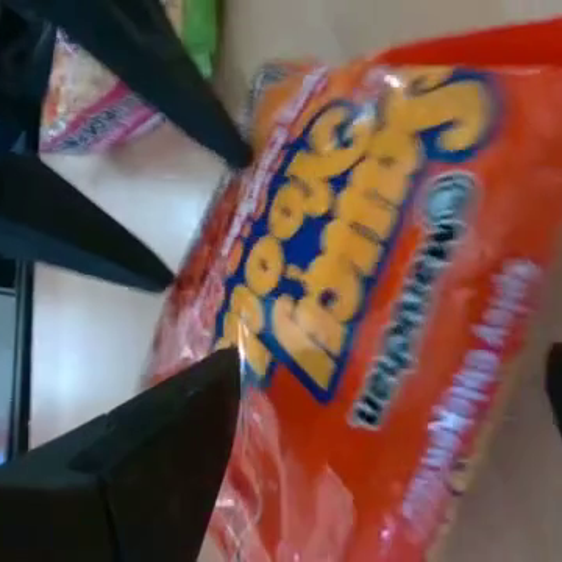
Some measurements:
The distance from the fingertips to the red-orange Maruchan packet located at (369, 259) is 3 centimeters.
